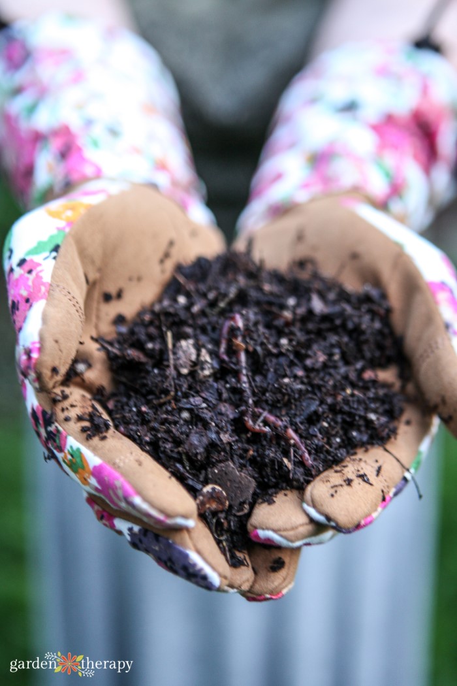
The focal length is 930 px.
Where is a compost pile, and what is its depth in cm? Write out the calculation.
Location: (252, 383)
Edges: (112, 422), (400, 342)
Apparent span = √((400 - 112)² + (422 - 342)²) = 299 px
Real span ≈ 11.5 cm
Depth = focal length · real span / apparent span = 930 · 11.5 / 299 = 35.8 cm
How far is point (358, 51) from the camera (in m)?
0.481
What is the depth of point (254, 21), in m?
0.522
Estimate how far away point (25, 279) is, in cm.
33.4
